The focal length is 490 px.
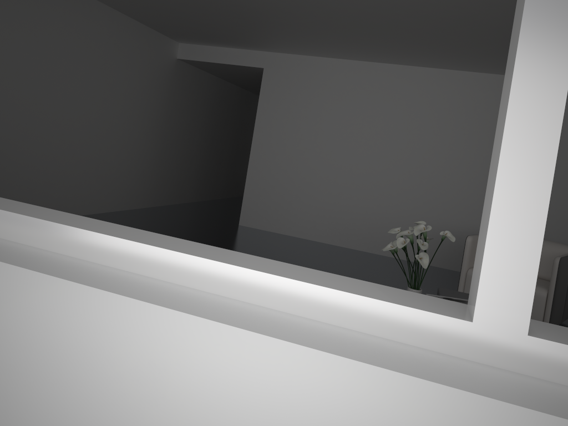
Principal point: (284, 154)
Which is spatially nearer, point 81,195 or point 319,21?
point 319,21

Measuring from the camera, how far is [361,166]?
6494 mm

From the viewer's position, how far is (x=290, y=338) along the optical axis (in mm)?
746

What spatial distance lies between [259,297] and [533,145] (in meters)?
0.52

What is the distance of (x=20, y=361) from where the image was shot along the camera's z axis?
141 cm

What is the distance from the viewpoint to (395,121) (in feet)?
21.0

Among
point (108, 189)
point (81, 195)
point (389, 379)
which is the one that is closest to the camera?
point (389, 379)

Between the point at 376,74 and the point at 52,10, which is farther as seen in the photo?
the point at 376,74

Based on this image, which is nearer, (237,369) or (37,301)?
(237,369)

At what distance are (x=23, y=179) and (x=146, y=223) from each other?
155cm

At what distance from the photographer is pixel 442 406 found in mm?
1077

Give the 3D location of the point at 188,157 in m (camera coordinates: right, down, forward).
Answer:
(-1.60, 0.06, 8.20)

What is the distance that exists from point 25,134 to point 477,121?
16.9 feet

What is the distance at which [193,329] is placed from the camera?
4.12 feet

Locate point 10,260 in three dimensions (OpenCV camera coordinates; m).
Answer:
(-0.51, 0.20, 0.91)

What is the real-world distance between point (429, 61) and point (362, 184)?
1781 mm

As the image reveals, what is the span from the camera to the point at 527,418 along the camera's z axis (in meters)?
1.03

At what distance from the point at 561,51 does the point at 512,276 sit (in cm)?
35

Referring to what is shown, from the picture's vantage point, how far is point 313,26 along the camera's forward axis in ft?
17.1

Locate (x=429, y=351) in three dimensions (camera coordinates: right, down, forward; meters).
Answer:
(0.23, 0.32, 0.78)

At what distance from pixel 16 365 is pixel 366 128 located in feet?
18.0

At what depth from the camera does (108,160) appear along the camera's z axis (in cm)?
618

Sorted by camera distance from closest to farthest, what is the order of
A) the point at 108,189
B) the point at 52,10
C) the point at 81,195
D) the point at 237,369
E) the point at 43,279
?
the point at 237,369, the point at 43,279, the point at 52,10, the point at 81,195, the point at 108,189
